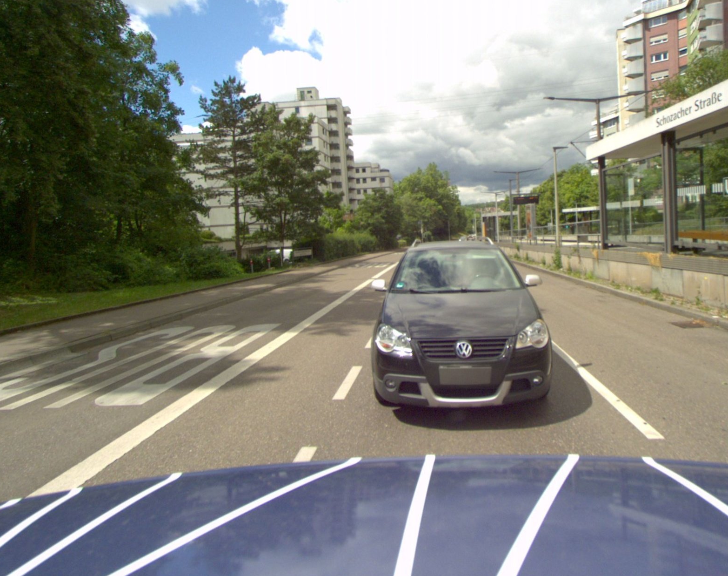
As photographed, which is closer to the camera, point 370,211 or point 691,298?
point 691,298

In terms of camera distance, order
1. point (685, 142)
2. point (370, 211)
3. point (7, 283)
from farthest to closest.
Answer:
point (370, 211), point (7, 283), point (685, 142)

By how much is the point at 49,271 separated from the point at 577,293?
16872 mm

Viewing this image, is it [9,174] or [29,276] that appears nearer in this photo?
[9,174]

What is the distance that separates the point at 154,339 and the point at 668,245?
10.3 m

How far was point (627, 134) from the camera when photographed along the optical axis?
8871 mm

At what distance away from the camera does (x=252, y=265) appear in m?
27.9

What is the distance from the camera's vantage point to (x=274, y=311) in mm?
11105

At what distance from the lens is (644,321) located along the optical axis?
23.7 ft

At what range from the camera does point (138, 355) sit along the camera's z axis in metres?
7.51

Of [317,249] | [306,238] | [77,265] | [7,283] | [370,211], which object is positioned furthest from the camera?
[370,211]

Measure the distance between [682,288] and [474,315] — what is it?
20.7 ft

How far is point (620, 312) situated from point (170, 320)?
946 cm

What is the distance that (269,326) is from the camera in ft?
30.1

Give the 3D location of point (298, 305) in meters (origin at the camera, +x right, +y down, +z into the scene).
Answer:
(-1.61, 0.42, 11.66)

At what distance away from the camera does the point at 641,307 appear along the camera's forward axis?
8138mm

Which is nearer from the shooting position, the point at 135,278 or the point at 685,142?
the point at 685,142

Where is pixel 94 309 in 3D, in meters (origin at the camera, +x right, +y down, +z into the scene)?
(-6.28, 0.42, 11.44)

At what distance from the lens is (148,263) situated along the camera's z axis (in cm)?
2037

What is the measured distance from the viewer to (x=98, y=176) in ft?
51.5

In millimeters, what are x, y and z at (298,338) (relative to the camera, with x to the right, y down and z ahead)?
(-1058, 855, 7847)

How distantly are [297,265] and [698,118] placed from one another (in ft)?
75.9

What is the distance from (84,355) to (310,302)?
5.55 metres
